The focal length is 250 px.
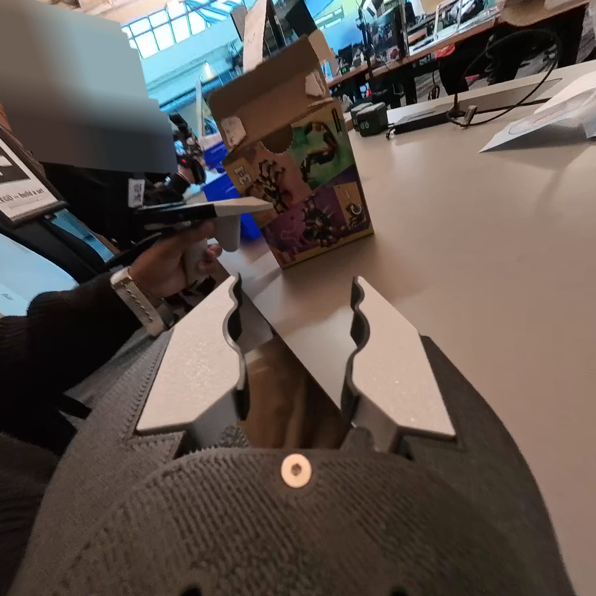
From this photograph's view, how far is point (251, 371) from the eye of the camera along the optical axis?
26.7 cm

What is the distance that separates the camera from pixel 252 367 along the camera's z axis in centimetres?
27.1

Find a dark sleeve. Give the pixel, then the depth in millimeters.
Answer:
[64, 329], 317 millimeters

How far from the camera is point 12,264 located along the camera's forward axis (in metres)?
3.34

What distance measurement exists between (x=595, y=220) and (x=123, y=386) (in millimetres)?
349

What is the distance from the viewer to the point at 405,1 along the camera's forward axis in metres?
1.53

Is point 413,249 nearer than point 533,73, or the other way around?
point 413,249

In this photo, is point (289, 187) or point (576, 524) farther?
point (289, 187)

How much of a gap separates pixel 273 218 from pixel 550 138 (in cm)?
38.1

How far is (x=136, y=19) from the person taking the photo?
14.538 ft

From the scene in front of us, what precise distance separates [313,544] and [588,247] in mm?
290

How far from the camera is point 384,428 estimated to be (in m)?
0.07

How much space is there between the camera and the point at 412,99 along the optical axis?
2.13 m

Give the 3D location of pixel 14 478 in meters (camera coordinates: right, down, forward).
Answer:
(-0.232, 0.148, 0.204)

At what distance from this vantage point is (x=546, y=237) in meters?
0.22

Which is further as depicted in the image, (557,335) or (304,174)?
(304,174)

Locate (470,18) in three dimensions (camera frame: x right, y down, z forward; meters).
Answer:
(1.113, -1.806, 1.617)

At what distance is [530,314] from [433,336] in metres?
0.07
